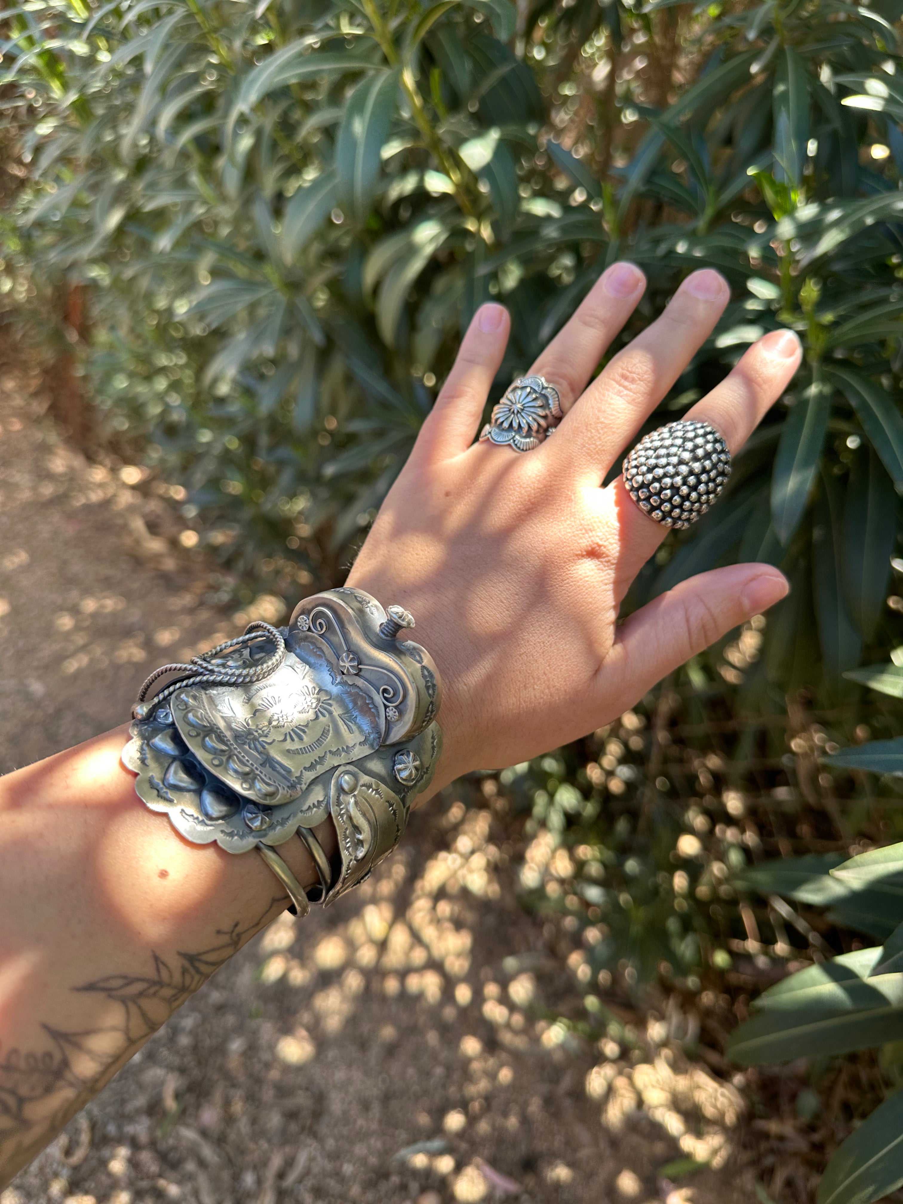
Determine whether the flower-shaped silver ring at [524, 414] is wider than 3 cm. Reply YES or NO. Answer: NO
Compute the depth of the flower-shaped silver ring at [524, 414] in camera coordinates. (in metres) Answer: 0.283 m
